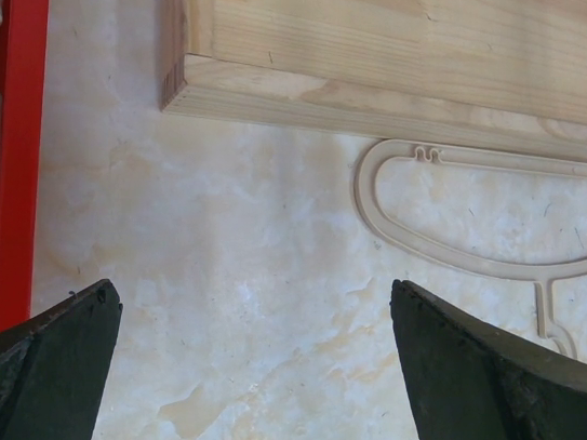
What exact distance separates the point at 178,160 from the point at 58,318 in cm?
19.1

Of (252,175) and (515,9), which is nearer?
(252,175)

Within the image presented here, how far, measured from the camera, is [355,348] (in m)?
0.339

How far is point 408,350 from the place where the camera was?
13.6 cm

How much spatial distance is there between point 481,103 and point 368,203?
152 mm

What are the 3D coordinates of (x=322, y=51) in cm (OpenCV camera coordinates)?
(2.0, -12.0, 33.7)

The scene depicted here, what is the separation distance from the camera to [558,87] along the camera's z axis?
0.473m

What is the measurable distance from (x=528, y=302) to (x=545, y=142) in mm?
143

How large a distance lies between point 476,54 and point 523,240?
0.559 ft

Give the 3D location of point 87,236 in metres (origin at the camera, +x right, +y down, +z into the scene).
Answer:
(-0.116, 0.009, 0.254)

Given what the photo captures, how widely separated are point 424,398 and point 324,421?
0.220 metres

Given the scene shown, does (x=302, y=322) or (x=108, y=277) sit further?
(x=302, y=322)

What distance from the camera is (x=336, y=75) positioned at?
0.342m

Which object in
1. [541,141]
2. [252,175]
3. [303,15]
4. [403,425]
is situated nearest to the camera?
[252,175]

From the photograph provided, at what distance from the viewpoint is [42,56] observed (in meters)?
0.181

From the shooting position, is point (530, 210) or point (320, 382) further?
point (530, 210)

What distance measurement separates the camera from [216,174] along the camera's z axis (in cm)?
29.5

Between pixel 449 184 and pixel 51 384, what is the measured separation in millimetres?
357

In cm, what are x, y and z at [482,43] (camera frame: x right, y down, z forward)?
(16.3, -15.3, 42.4)

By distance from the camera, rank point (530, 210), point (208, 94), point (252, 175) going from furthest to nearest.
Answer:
point (530, 210), point (252, 175), point (208, 94)

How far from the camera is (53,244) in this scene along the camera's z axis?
0.244m

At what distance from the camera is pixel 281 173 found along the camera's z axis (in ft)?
1.048

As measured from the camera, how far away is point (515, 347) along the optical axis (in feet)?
0.309
